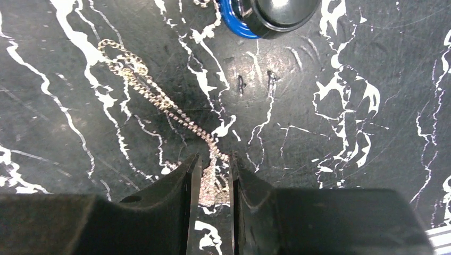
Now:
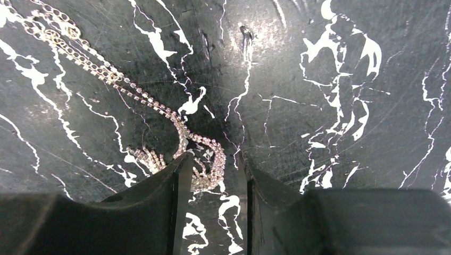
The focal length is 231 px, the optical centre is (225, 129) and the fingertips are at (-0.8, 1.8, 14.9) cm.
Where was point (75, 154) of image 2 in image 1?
[123, 164]
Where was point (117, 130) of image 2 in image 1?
[160, 146]
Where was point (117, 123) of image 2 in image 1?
[161, 140]
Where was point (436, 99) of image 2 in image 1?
[430, 135]
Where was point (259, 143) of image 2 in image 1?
[276, 164]
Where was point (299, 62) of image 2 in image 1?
[312, 99]
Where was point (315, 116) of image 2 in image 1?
[323, 144]
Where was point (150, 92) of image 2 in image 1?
[192, 117]
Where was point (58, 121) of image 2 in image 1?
[115, 136]
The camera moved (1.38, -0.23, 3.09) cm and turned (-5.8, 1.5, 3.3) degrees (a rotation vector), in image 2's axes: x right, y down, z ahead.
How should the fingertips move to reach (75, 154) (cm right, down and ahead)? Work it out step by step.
Same point in image 1: (123, 164)
Lens distortion: small
Corrected for the turn = (123, 164) rotated by (5.8, -1.5, -3.3) degrees = (118, 147)
Disparity in x = 118 − 75 = 43 px
Pixels from centre = 118 − 225 = -107 px
Depth = (focal length × move right − pixels from centre × move ahead) / disparity = (231 × 1.38 − (-107) × 3.09) / 43 = (318.78 − (-330.63)) / 43 = 649.41 / 43 = 15.1 cm
Right of the camera ≈ -10.0 cm
Down from the camera ≈ 1.7 cm
From the fingertips = (right, down, depth) − fingertips = (-10.0, 1.7, 15.1) − (-0.8, 1.8, 14.9) = (-9.2, -0.1, 0.2) cm
Between the fingers? no
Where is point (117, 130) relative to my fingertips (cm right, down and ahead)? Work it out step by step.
Same point in image 1: (160, 146)
Lens distortion: small
Corrected for the turn = (160, 146) rotated by (5.8, -1.5, -3.3) degrees = (154, 127)
Disparity in x = 154 − 117 = 37 px
Pixels from centre = 154 − 225 = -71 px
Depth = (focal length × move right − pixels from centre × move ahead) / disparity = (231 × 1.38 − (-71) × 3.09) / 37 = (318.78 − (-219.39)) / 37 = 538.17 / 37 = 14.5 cm
Right of the camera = (x − centre x) × depth / focal length = (117 − 225) × 14.5 / 231 = -6.8 cm
Down from the camera = (y − centre y) × depth / focal length = (130 − 129) × 14.5 / 231 = 0.1 cm
From the fingertips = (right, down, depth) − fingertips = (-6.8, 0.1, 14.5) − (-0.8, 1.8, 14.9) = (-6.0, -1.7, -0.4) cm
Between the fingers? no
